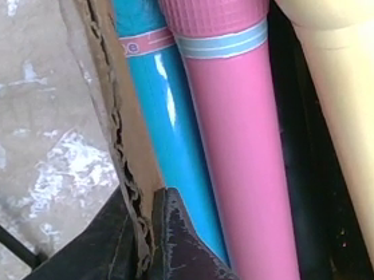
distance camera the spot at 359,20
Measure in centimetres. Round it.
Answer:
18 centimetres
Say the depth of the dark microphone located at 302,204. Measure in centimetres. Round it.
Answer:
27 centimetres
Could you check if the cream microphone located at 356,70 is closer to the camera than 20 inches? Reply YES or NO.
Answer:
YES
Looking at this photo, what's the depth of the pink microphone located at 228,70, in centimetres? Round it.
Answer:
22 centimetres
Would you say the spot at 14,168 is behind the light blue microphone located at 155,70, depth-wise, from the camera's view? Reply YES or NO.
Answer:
YES
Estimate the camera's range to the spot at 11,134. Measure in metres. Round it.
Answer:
0.31 metres
